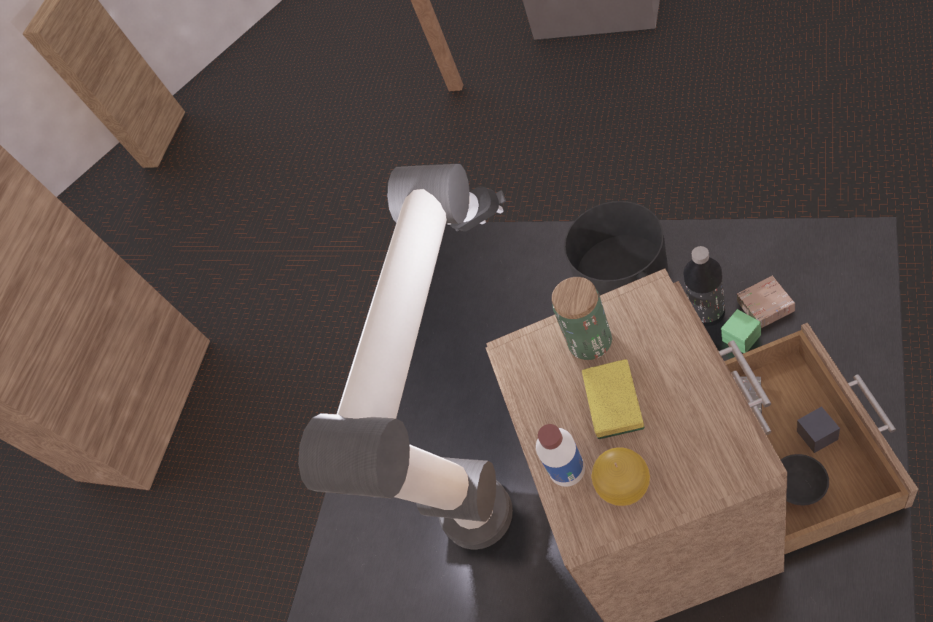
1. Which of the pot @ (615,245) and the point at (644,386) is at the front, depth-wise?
The point at (644,386).
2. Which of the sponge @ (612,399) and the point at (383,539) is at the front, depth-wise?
The sponge @ (612,399).
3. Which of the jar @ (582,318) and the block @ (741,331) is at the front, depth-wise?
The jar.
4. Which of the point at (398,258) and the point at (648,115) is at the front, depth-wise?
The point at (398,258).
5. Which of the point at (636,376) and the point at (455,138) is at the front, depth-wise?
The point at (636,376).
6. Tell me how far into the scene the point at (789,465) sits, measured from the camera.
1.46 metres.
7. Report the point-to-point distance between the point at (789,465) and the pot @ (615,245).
0.60 metres.
